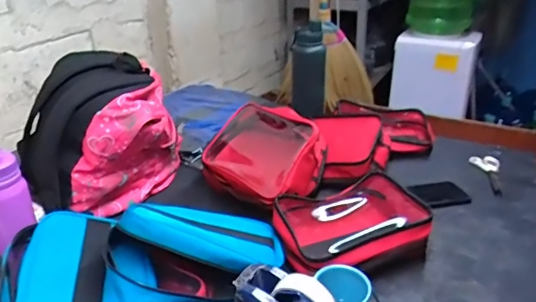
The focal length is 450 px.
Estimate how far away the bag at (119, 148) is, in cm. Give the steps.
Edge pixels: (154, 68), (98, 216)
Real span ≈ 31.2 cm
Apparent span = √((154 − 98)² + (216 − 68)²) = 158 px
Depth = focal length × real span / apparent span = 450 × 31.2 / 158 = 88.9 cm
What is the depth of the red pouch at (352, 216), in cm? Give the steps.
Edge pixels: (282, 240), (430, 209)
Real span ≈ 25.6 cm
Apparent span = √((430 − 282)² + (240 − 209)²) = 151 px
Depth = focal length × real span / apparent span = 450 × 25.6 / 151 = 76.3 cm
